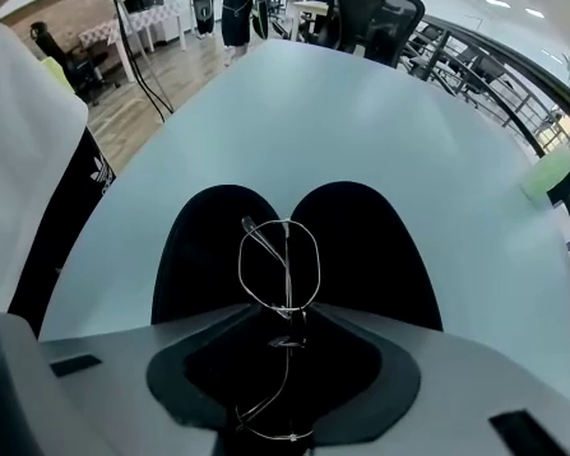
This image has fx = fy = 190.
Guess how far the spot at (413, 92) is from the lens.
about 27.8 centimeters
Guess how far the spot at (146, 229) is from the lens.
about 13.7 centimeters
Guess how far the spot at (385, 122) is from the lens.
about 21.7 centimeters
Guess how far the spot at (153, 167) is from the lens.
about 16.1 centimeters
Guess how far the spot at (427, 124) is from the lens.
about 23.1 centimeters
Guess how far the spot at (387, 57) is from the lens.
about 75.9 centimeters
